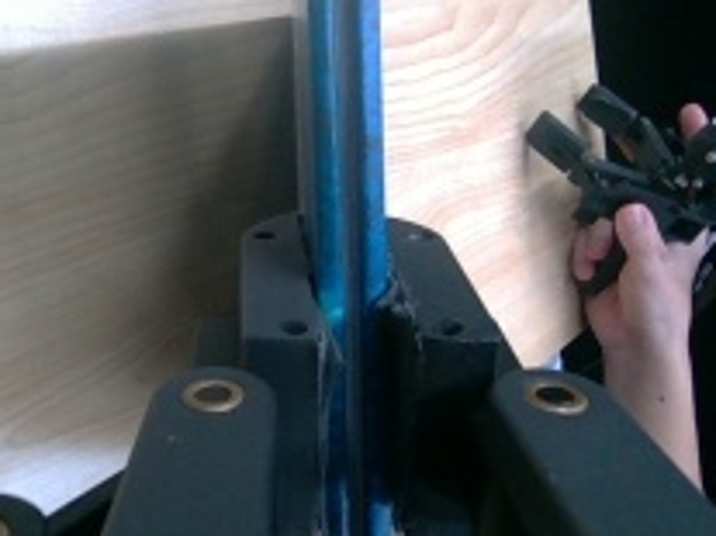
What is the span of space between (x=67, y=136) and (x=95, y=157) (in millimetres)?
14

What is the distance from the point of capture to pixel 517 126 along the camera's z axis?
0.536 m

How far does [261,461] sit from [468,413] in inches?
1.08

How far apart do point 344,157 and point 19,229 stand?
0.659 ft

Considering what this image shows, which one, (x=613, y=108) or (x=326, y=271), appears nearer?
(x=326, y=271)

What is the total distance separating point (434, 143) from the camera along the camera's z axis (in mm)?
458

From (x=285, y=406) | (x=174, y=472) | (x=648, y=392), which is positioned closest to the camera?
(x=174, y=472)

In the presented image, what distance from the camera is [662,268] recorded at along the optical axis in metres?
0.531

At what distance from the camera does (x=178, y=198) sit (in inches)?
12.20

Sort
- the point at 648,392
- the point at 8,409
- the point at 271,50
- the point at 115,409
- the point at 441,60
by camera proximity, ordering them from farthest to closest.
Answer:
the point at 648,392 > the point at 441,60 > the point at 271,50 > the point at 115,409 > the point at 8,409

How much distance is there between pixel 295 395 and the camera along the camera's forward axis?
0.084 metres

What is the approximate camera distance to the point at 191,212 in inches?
12.43

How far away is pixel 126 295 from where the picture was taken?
291 mm

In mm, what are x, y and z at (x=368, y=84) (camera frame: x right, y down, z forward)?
(1, -22, 93)

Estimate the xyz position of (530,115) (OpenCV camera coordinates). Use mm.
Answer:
(120, -108, 551)

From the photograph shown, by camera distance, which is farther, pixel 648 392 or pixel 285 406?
pixel 648 392

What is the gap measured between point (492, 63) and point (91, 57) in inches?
12.03

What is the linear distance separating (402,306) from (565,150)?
0.460 metres

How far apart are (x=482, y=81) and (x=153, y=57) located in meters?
0.261

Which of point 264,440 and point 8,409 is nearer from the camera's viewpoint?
point 264,440

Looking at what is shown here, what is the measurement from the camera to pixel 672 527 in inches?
2.40

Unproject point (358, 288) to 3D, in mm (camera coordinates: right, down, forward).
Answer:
(0, 3, 94)

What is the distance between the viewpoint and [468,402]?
85 millimetres
